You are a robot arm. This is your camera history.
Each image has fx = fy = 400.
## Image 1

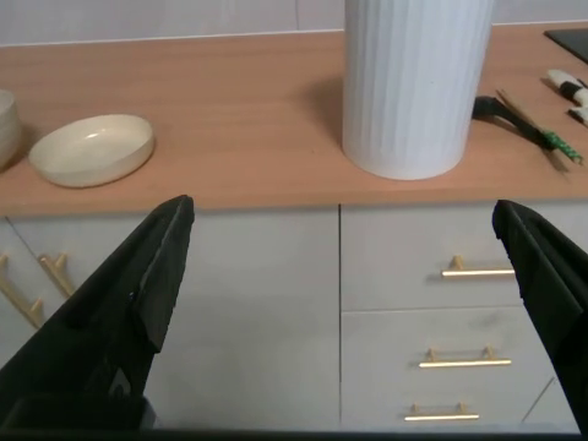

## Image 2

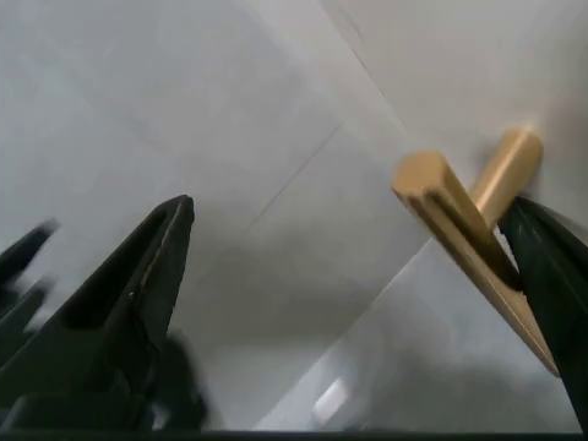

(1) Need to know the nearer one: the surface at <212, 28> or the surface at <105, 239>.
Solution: the surface at <212, 28>
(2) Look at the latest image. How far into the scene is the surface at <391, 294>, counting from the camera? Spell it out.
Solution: ninety centimetres
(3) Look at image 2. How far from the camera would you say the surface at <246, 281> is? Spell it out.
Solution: seventy-six centimetres
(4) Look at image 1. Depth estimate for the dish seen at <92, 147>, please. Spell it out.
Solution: forty-eight centimetres
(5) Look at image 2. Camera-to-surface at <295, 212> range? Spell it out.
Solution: seventy-one centimetres
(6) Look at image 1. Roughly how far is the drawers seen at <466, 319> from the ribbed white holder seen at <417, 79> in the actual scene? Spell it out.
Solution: thirty-eight centimetres
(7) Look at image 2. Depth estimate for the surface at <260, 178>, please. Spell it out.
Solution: sixty-five centimetres
